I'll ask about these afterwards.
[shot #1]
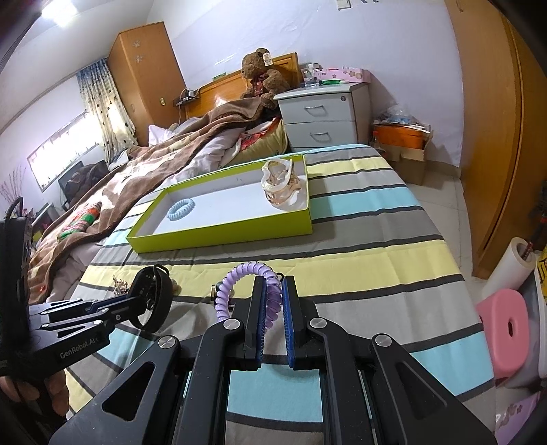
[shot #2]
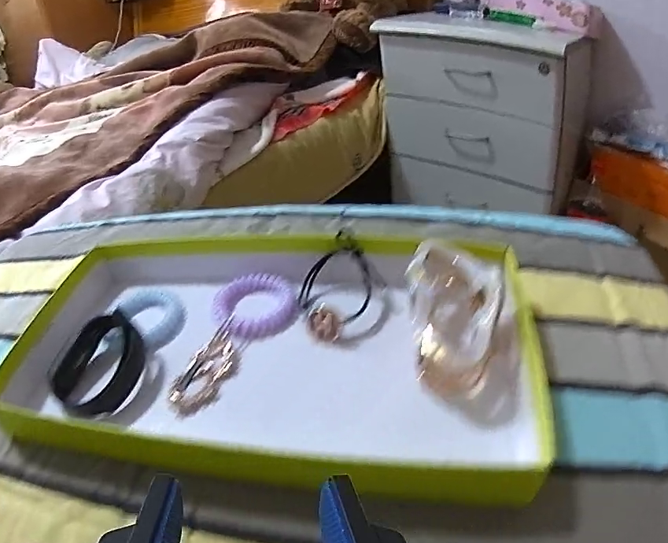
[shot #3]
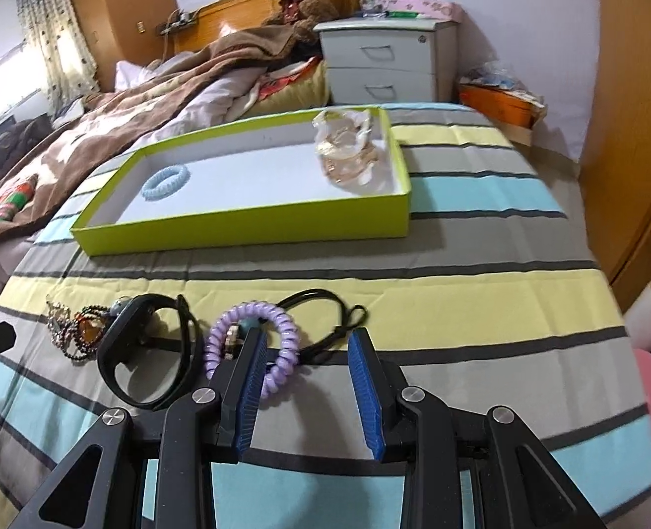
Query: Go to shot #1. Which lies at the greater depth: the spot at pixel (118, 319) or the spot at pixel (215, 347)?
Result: spot at pixel (118, 319)
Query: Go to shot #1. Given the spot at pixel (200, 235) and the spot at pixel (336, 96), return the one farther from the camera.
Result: spot at pixel (336, 96)
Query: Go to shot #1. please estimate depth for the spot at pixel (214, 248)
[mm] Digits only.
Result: 251
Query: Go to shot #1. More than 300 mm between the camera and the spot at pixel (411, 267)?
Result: No
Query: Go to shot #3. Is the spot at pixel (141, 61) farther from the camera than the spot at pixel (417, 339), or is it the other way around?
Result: spot at pixel (141, 61)
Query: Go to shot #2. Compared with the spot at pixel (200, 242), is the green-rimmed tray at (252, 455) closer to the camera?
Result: Yes
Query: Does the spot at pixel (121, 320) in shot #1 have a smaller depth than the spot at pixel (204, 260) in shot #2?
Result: Yes
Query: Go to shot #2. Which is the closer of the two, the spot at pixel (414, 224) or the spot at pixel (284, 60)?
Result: spot at pixel (414, 224)
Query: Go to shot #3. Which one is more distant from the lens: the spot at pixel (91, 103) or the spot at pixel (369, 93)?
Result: spot at pixel (91, 103)
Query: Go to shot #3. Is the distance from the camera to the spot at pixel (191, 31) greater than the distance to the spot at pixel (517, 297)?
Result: Yes
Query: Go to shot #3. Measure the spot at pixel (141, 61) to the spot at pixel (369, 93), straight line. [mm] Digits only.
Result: 1718
